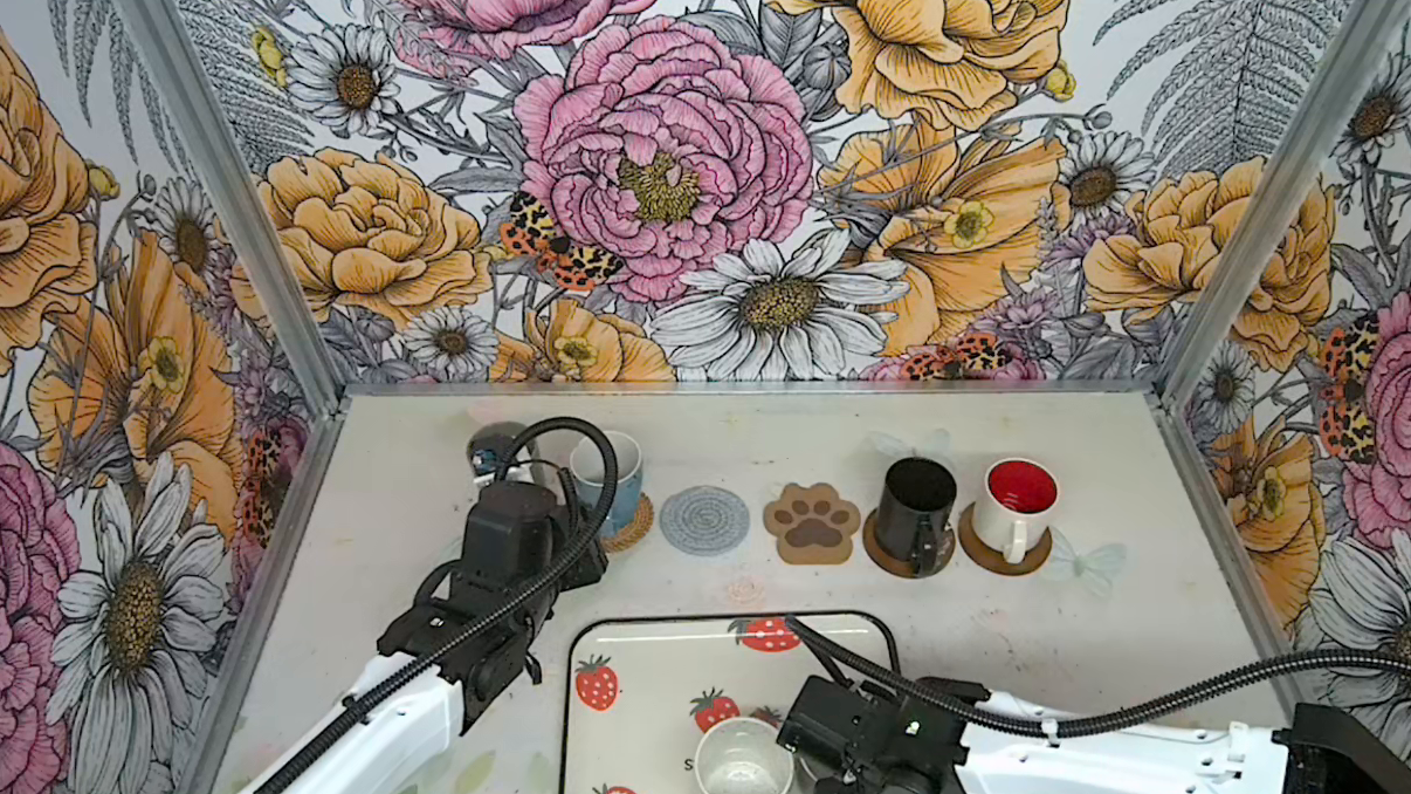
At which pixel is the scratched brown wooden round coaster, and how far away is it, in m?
(872, 528), 1.075 m
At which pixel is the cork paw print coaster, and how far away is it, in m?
(811, 525), 1.098 m
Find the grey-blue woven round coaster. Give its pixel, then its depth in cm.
(699, 520), 109.4 cm
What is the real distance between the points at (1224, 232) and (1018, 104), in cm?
33.7
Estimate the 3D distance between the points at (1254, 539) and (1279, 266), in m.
0.33
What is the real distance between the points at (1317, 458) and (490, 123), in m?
1.00
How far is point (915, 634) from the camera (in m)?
0.99
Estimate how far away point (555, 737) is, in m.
0.92
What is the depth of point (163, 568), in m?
0.91
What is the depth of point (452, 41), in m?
0.93
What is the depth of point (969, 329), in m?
1.22
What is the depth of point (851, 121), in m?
1.00
